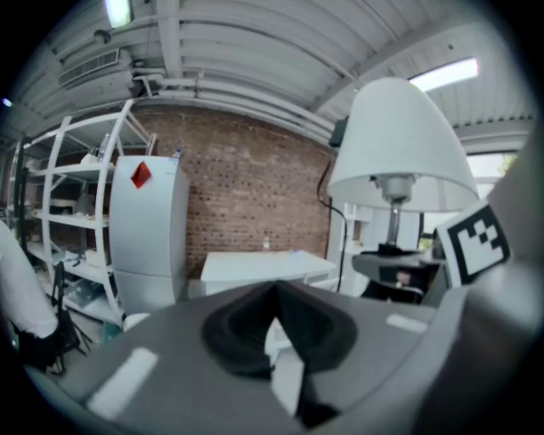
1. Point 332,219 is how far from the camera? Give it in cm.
200.8
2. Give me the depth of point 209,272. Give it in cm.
83.8
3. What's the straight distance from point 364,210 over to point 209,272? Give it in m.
2.623
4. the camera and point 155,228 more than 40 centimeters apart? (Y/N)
Y
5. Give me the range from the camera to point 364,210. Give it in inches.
84.7
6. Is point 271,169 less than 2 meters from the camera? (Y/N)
Y
